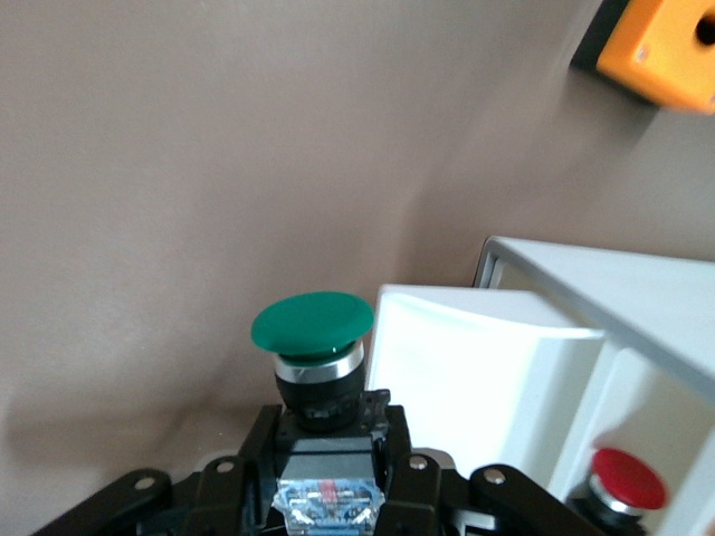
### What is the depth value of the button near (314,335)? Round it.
13 centimeters

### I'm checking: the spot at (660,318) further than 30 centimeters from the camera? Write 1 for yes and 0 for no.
0

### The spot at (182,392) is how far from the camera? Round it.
37 centimeters

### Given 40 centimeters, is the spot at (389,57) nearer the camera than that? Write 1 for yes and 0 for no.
1

